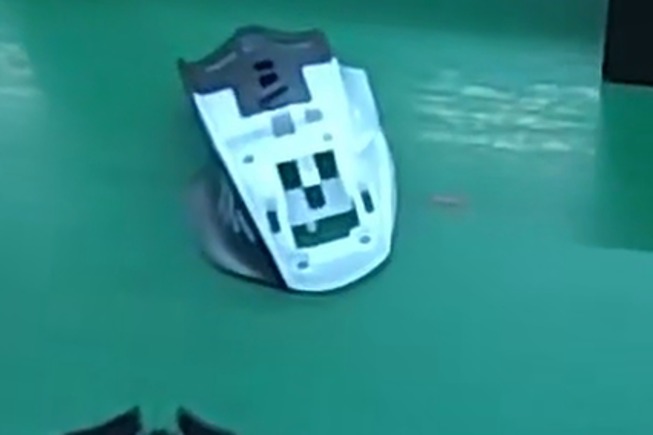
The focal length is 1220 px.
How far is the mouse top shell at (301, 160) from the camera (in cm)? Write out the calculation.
Edges: (294, 31), (294, 293)
Physical size ≈ 9.4 cm
Size in pixels = 293 − 31 = 262 px
Distance = focal length × physical size / size in pixels = 1220 × 9.4 / 262 = 43.8 cm
